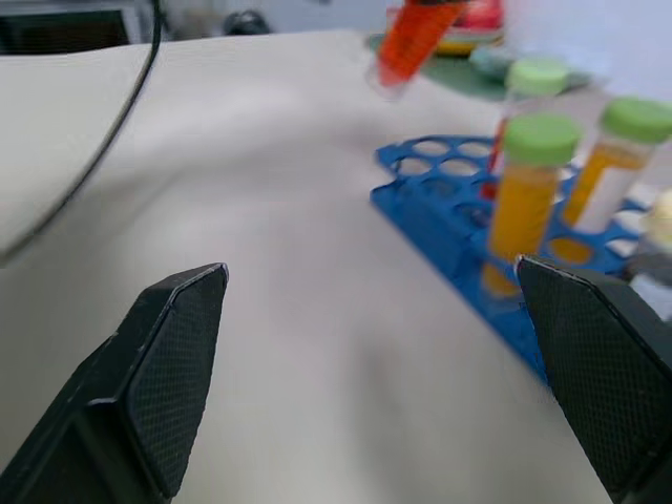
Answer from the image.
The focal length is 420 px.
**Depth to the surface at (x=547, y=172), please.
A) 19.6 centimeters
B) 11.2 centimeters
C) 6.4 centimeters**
A

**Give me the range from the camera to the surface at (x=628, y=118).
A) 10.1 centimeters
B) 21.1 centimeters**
B

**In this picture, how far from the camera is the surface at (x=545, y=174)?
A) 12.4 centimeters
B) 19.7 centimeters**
B

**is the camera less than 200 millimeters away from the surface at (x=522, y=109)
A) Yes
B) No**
B

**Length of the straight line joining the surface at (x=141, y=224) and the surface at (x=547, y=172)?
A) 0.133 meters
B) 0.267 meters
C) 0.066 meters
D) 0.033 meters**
B

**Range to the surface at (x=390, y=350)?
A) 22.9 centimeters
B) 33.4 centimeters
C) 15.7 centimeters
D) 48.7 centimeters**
A

